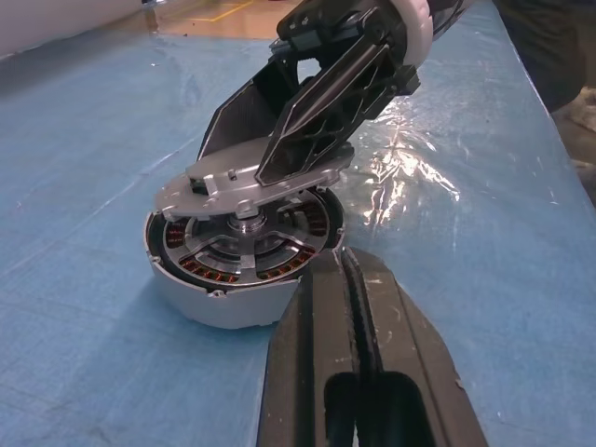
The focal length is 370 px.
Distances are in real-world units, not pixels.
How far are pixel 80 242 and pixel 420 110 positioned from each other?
30.2cm

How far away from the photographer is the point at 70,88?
0.424m

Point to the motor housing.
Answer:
(227, 279)

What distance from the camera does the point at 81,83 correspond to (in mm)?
438

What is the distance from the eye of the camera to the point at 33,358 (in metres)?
0.158

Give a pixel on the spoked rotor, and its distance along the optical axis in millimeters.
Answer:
[245, 245], 153 millimeters

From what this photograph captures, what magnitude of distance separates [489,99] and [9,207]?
0.419 metres

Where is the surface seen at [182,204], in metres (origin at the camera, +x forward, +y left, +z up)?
(0.143, 0.045, 0.008)

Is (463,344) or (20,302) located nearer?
(463,344)

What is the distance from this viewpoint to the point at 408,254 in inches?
7.88

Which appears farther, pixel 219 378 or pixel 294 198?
pixel 294 198

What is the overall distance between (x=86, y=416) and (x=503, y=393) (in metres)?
0.161

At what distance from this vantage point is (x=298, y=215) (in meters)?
0.171

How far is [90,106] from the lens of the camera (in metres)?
0.377

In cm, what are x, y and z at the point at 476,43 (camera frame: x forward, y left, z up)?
(51.5, -25.2, 25.9)

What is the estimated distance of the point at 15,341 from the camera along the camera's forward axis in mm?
165

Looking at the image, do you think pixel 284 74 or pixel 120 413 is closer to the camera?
pixel 120 413

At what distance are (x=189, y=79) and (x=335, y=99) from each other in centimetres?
35.6

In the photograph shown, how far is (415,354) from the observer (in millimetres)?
63
